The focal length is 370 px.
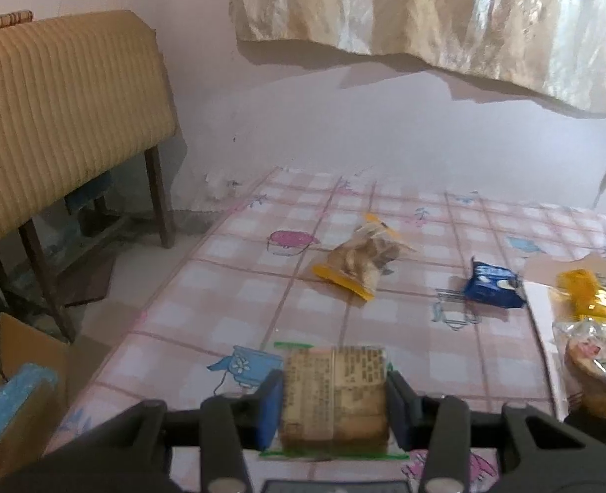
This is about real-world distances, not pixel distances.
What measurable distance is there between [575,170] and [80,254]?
1682mm

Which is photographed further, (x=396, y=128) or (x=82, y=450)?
(x=396, y=128)

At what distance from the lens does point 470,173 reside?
1077 mm

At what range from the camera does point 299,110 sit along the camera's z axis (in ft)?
3.58

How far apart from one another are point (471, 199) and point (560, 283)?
0.28 metres

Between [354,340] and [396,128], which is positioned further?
[396,128]

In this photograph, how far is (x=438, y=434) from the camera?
0.07m

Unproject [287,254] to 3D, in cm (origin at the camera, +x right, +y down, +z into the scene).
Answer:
(-1.8, 1.0, 44.2)

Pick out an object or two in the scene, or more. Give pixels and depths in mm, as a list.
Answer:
- wall (388,109): 1039 mm

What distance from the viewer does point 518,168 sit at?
3.366 feet

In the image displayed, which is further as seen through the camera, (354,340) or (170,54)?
(170,54)

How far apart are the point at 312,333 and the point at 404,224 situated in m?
0.26

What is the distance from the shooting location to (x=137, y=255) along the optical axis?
1230 mm

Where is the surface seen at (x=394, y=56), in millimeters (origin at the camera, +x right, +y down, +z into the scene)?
(250, -563, 956)

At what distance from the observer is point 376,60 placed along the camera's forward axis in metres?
0.97

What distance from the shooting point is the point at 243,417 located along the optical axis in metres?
0.09

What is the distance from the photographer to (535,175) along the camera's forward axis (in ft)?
3.35

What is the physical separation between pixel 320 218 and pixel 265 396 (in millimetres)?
441
